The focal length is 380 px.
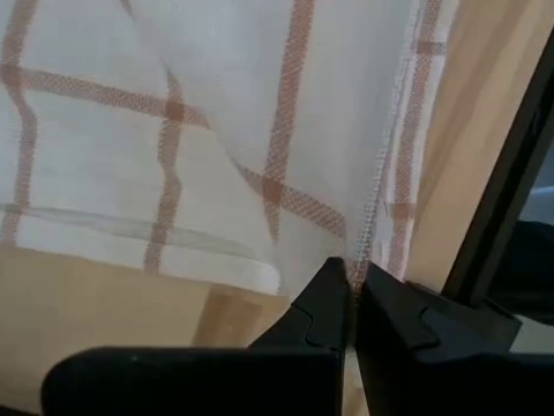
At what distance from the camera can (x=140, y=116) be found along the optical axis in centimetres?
15.1

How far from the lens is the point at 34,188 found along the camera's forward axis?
154mm

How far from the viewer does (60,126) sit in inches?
5.98

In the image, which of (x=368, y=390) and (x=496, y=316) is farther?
(x=496, y=316)

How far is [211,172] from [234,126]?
0.021 metres

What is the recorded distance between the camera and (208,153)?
153 mm

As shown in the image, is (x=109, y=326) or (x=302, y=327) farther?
(x=109, y=326)

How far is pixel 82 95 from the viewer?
14.9cm

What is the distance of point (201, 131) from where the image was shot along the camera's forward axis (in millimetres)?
151

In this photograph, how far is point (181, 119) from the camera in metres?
0.150

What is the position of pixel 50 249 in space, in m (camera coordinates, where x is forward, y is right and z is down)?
(0.159, -0.093, 0.017)

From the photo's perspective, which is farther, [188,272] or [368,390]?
[188,272]

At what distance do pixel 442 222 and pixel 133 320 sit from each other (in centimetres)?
14.0

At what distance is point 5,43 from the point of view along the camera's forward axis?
14.6 centimetres

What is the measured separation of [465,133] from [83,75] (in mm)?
155

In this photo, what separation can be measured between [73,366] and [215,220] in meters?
0.119

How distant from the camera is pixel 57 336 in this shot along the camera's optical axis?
165 millimetres

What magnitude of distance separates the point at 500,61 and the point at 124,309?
18.8 cm

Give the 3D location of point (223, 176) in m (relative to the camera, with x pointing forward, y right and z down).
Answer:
(0.153, -0.021, -0.013)

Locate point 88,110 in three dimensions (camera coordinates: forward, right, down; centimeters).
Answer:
(15.1, -7.3, -3.8)

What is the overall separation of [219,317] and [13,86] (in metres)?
0.122
